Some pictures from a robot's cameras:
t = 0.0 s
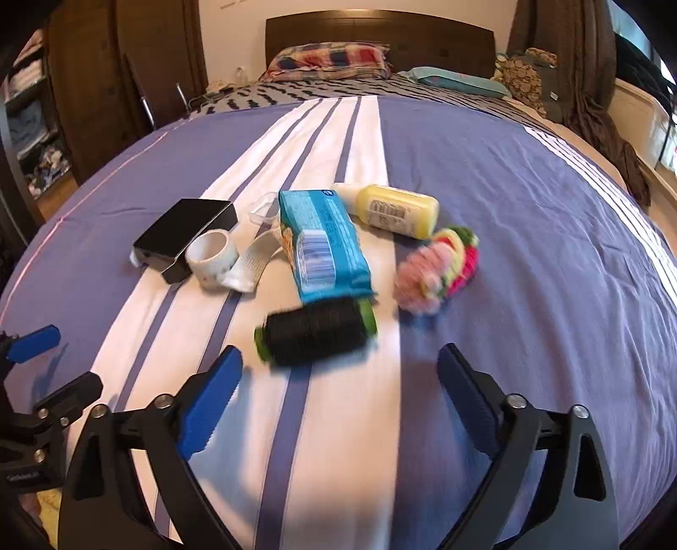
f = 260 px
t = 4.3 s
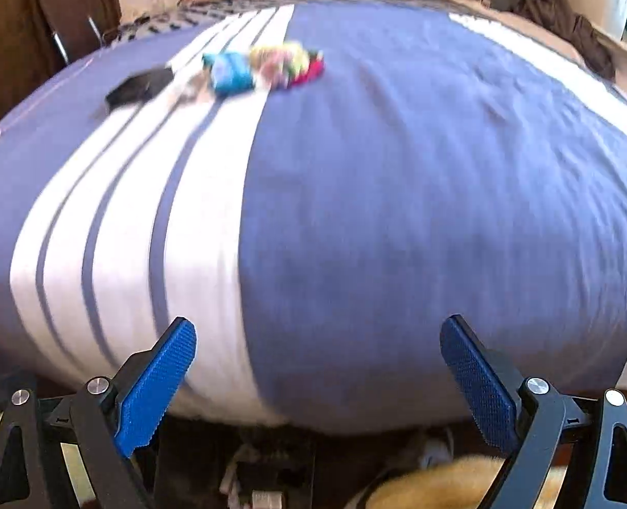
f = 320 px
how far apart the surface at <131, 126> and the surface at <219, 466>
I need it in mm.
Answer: Looks like 552 millimetres.
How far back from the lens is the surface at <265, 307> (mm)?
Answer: It's roughly 152 millimetres from the lens.
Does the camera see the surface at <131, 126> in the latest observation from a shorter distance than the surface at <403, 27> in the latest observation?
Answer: Yes
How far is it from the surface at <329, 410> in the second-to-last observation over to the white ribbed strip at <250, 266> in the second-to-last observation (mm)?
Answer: I get 103 millimetres.
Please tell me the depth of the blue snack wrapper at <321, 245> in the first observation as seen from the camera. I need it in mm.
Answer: It's 141 millimetres away.
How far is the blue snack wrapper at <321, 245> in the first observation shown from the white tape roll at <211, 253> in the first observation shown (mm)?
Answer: Just about 81 millimetres.
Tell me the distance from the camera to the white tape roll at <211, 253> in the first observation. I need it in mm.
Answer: I'd say 164 millimetres.
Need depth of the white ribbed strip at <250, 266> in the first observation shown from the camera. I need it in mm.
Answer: The depth is 163 millimetres.
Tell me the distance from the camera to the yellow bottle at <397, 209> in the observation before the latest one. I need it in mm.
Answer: About 167 millimetres.
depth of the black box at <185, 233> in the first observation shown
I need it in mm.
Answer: 170 millimetres, roughly.
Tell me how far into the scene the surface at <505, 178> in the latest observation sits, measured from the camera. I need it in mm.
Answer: Approximately 169 millimetres.
